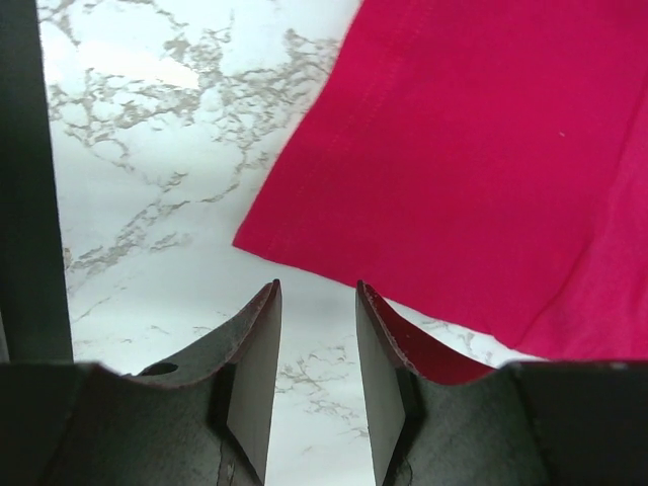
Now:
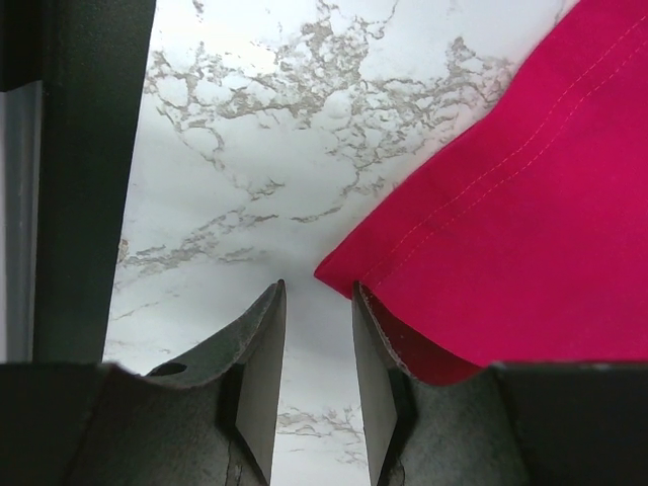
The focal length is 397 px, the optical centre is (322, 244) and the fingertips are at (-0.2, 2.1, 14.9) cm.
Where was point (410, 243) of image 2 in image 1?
[304, 201]
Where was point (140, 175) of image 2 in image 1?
[65, 189]
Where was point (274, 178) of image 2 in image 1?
[177, 170]
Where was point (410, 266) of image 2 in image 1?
[311, 221]
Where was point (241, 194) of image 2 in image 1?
[154, 189]
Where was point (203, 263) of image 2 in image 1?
[138, 255]
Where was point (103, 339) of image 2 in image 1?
[70, 341]
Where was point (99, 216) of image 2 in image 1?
[39, 231]
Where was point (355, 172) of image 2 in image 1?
[242, 152]
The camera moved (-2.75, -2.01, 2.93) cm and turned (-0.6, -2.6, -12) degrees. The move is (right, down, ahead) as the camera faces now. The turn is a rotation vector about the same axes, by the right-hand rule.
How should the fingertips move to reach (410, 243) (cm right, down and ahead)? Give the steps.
In image 1: (304, 201)
Lens distortion: small
Corrected for the turn = (304, 201) rotated by (0.6, 2.6, 12) degrees = (332, 196)
Shift in x = 332 - 410 = -78 px
Pixels from centre = 332 - 322 = 10 px
Depth = (focal length · move right - pixels from centre · move ahead) / shift = (397 · (-2.75) - 10 · 2.93) / (-78) = (-1091.75 - 29.3) / (-78) = -1121.05 / (-78) = 14.4 cm
Right of the camera = (x - centre x) · depth / focal length = (410 - 322) · 14.4 / 397 = 3.2 cm
Down from the camera = (y - centre y) · depth / focal length = (243 - 244) · 14.4 / 397 = 0.0 cm
Offset = (right, down, depth) - fingertips = (3.2, 0.0, 14.4) - (-0.2, 2.1, 14.9) = (3.4, -2.1, -0.5) cm
Between the fingers? maybe
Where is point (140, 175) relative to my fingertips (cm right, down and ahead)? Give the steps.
In image 1: (65, 189)
Lens distortion: small
Corrected for the turn = (65, 189) rotated by (0.6, 2.6, 12) degrees = (106, 137)
Shift in y = 137 - 175 = -38 px
Pixels from centre = 137 - 244 = -107 px
Depth = (focal length · move down - pixels from centre · move ahead) / shift = (397 · (-2.01) - (-107) · 2.93) / (-38) = (-797.97 - (-313.51)) / (-38) = -484.46 / (-38) = 12.7 cm
Right of the camera = (x - centre x) · depth / focal length = (140 - 322) · 12.7 / 397 = -5.8 cm
Down from the camera = (y - centre y) · depth / focal length = (175 - 244) · 12.7 / 397 = -2.2 cm
Offset = (right, down, depth) - fingertips = (-5.8, -2.2, 12.7) - (-0.2, 2.1, 14.9) = (-5.6, -4.3, -2.2) cm
Between the fingers? no
